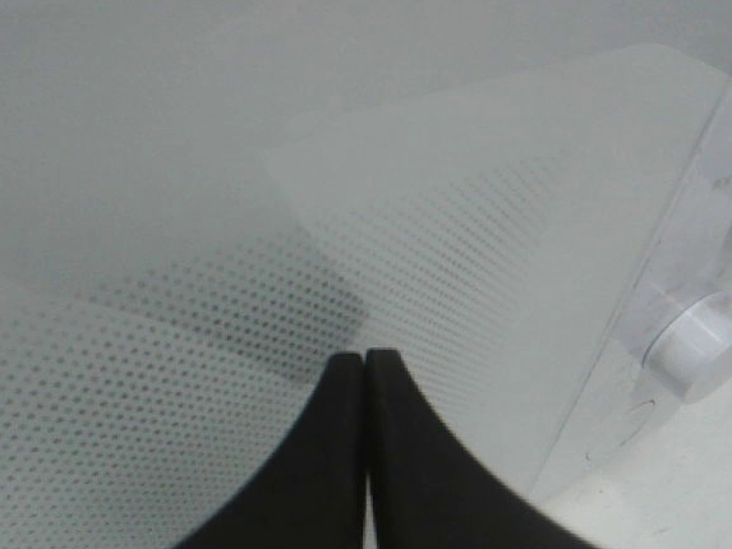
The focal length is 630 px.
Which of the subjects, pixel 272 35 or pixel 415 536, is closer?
pixel 415 536

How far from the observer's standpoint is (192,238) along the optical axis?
0.101 m

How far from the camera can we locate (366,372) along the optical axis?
0.108 metres

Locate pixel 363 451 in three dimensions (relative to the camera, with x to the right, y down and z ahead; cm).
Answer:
(0.0, 2.7, 10.0)

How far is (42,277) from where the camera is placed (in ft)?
0.298

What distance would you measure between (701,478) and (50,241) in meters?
0.321

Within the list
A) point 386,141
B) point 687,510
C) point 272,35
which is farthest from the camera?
point 687,510

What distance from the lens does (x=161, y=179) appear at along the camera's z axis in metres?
0.092

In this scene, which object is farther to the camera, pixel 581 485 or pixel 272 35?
pixel 581 485

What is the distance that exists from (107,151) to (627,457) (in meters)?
0.302

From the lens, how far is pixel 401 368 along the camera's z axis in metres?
0.109

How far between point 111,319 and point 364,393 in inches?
1.65

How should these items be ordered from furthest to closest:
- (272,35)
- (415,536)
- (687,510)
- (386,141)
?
(687,510), (386,141), (272,35), (415,536)

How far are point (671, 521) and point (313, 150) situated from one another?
0.908ft

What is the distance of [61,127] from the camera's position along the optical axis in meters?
0.081

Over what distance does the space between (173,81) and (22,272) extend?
0.034m

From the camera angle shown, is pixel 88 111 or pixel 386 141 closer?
pixel 88 111

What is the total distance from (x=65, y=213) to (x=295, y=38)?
0.041m

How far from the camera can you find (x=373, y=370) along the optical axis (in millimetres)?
107

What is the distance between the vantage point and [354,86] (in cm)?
10.1

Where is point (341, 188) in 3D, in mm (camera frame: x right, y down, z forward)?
(-4, -15, 112)

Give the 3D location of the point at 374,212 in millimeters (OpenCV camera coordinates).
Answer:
(2, -12, 120)

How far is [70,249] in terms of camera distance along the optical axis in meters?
0.091
